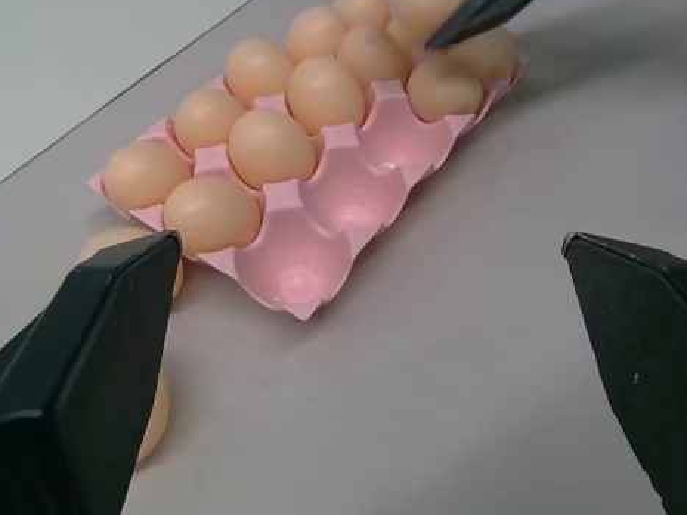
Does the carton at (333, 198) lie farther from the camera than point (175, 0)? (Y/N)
N.

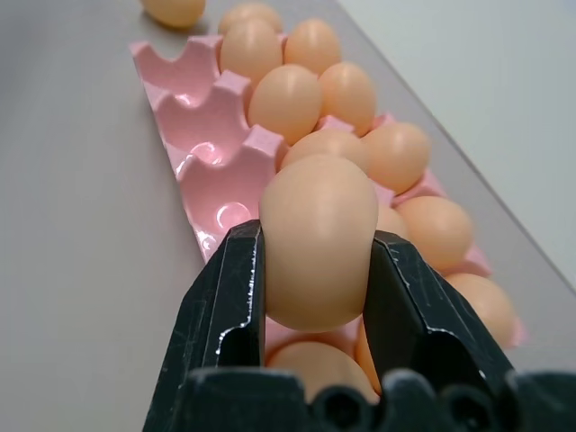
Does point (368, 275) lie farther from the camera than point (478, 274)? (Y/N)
N.

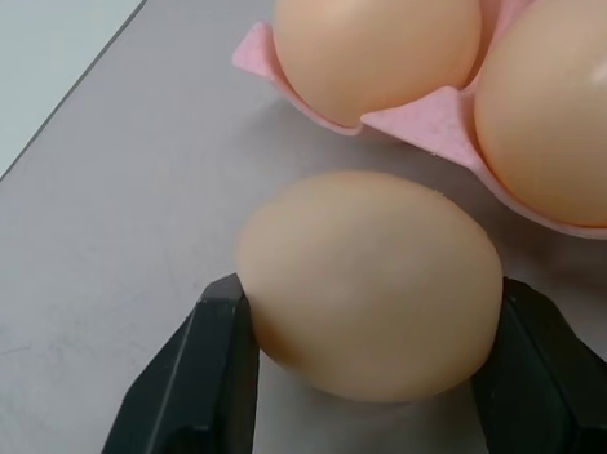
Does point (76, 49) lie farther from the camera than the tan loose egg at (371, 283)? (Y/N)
Y.

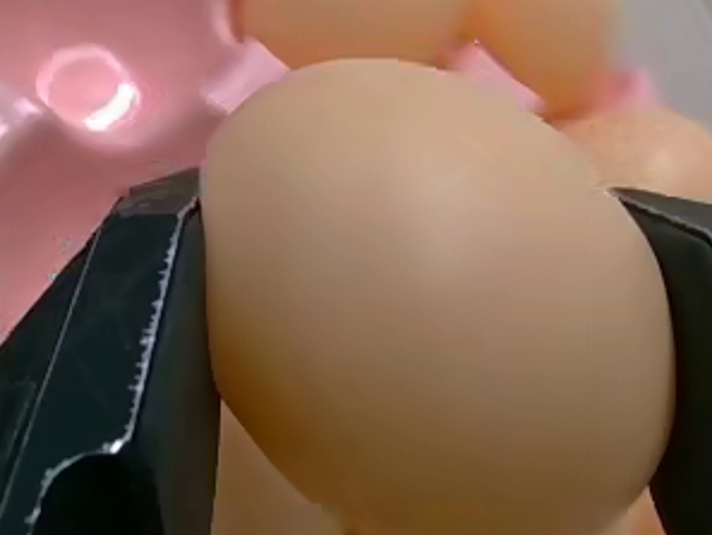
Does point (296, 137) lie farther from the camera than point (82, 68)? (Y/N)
N.

